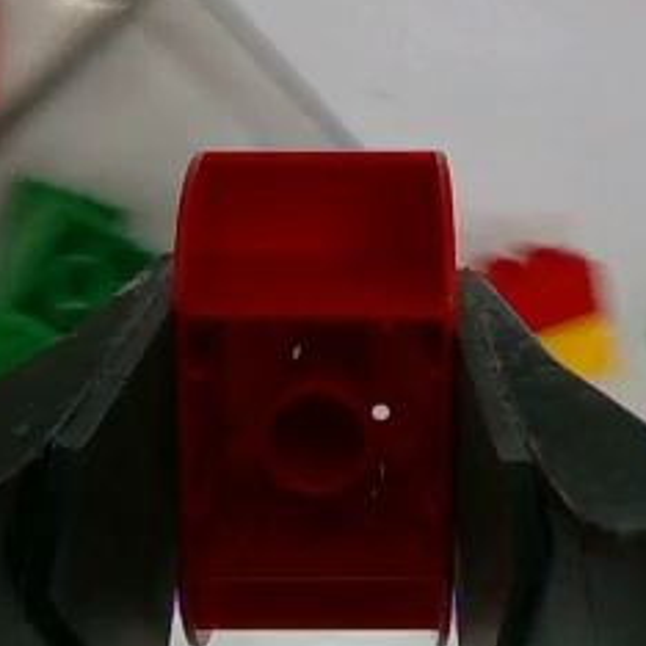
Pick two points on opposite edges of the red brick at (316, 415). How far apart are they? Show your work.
Actual size ≈ 5.5 cm
Edges: (316, 153), (316, 628)
Size in pixels = 628 − 153 = 475 px
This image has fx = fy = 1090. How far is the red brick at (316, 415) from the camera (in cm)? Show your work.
Depth = focal length × actual size / size in pixels = 1090 × 5.5 / 475 = 12.6 cm
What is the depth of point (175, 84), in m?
0.321
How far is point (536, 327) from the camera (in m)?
0.342
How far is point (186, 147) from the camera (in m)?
0.322
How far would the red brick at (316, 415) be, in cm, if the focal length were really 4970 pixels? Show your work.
Depth = focal length × actual size / size in pixels = 4970 × 5.5 / 475 = 57.5 cm
